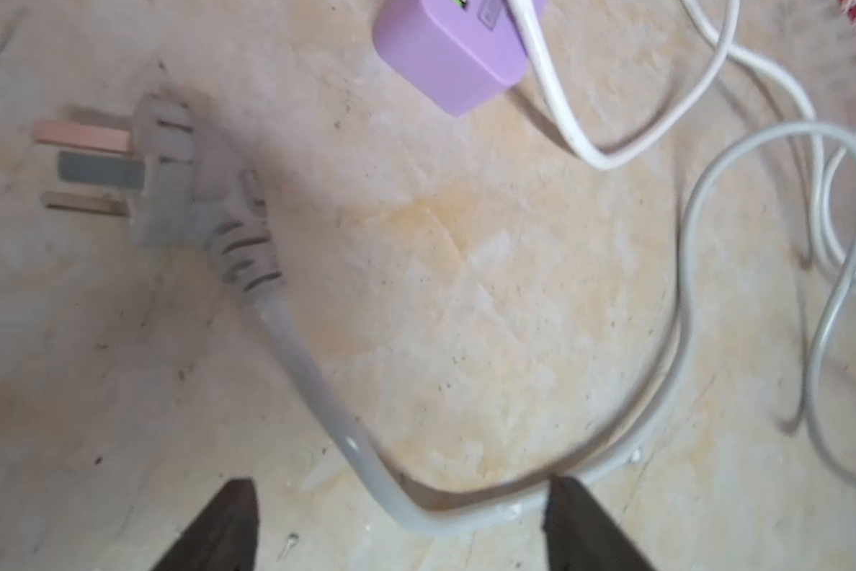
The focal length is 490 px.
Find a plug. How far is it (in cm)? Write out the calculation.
Location: (186, 184)
Endpoints: (138, 245), (197, 117)
Span in pixels = √((197 − 138)² + (245 − 117)²) = 141 px
True span ≈ 3.7 cm
Depth = focal length × true span ÷ span in pixels = 490 × 3.7 ÷ 141 = 12.9 cm
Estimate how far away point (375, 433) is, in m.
0.161
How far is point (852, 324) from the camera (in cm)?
38.8
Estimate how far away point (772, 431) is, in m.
0.300
